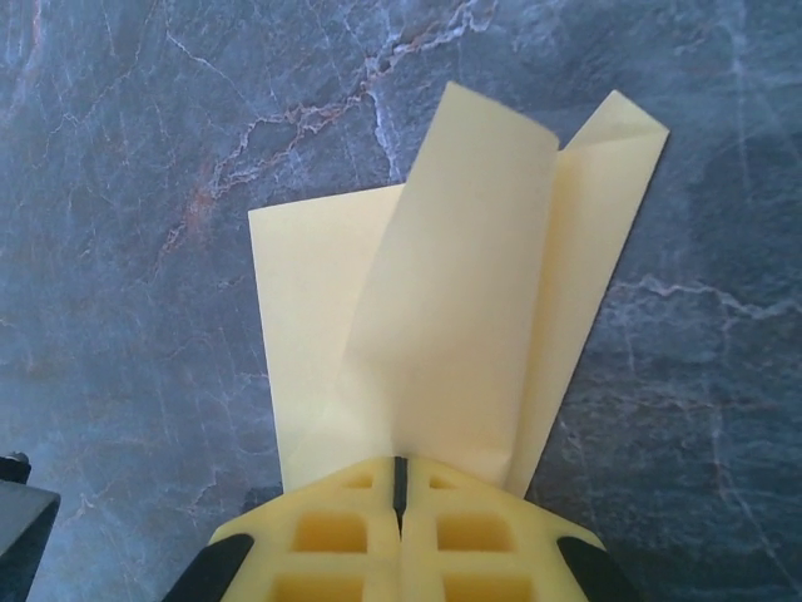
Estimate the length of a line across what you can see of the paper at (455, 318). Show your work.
True size: about 6.3 cm
Edges: (452, 464), (460, 88)
Size in pixels = sqrt((460 - 452)^2 + (464 - 88)^2) = 376 px
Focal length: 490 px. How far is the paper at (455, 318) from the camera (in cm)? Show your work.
Depth = focal length * true size / size in pixels = 490 * 6.3 / 376 = 8.2 cm
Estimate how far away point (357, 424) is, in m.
0.096
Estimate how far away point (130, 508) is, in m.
0.174
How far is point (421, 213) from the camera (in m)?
0.079
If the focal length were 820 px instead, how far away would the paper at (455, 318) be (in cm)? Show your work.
Depth = focal length * true size / size in pixels = 820 * 6.3 / 376 = 13.7 cm
